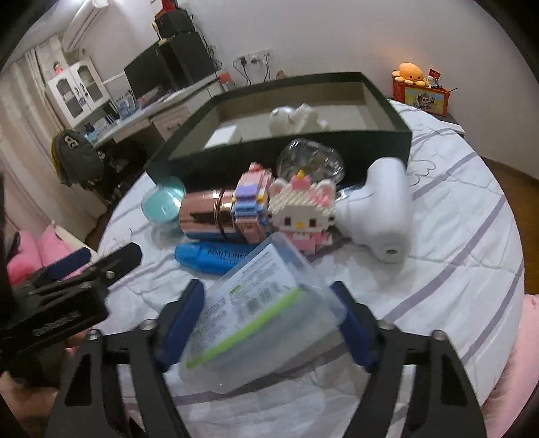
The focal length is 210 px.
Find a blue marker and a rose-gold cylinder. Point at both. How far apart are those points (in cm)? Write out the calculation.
Blue marker: at (216, 258), depth ≈ 15.5 cm
Rose-gold cylinder: at (205, 216), depth ≈ 15.4 cm
Difference in the image plane ≈ 3.3 cm
Depth difference = 15.5 − 15.4 = 0.1 cm
Distance = √(difference in the image plane² + depth difference²) = √(3.3² + 0.1²) = 3.3 cm
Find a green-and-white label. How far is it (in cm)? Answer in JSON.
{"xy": [259, 317], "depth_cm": 7.7}
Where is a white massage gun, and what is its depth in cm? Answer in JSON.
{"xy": [384, 216], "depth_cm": 10.3}
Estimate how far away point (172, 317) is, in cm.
7.5
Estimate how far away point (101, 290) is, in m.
0.072
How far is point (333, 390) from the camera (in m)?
0.087
